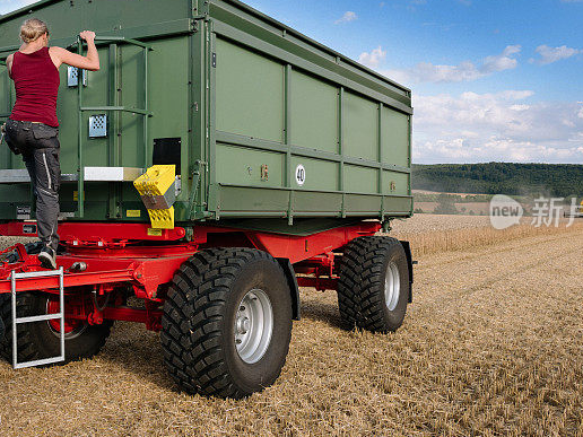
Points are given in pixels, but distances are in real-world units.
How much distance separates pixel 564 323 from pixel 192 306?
5.97 metres

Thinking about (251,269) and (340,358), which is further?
(340,358)

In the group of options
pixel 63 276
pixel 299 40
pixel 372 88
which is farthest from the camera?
pixel 372 88

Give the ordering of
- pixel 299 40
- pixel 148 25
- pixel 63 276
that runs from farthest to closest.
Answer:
pixel 299 40
pixel 148 25
pixel 63 276

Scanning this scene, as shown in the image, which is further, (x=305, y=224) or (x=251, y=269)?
(x=305, y=224)

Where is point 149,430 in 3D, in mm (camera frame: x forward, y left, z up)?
(3881, 950, -1423)

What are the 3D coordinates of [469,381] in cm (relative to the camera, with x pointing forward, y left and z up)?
(526, -161, -147)

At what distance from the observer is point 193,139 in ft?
14.1

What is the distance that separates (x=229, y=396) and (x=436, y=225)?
100ft

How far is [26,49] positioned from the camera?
3.99 metres

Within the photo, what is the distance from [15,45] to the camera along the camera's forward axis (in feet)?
16.5

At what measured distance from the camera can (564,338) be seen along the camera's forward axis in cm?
712

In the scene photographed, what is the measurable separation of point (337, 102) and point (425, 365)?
294 centimetres

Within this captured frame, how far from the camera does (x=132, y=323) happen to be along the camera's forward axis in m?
7.51

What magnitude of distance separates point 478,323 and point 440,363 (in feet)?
7.37

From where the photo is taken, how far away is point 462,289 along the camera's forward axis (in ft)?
35.6

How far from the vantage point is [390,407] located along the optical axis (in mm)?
4491

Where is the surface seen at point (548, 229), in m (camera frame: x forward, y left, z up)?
(35.89, -15.93, -0.69)

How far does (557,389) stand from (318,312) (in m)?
3.82

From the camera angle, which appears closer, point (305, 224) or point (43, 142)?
point (43, 142)

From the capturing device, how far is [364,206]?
7.02 metres

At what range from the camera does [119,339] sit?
647 centimetres

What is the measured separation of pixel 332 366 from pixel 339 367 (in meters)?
0.07
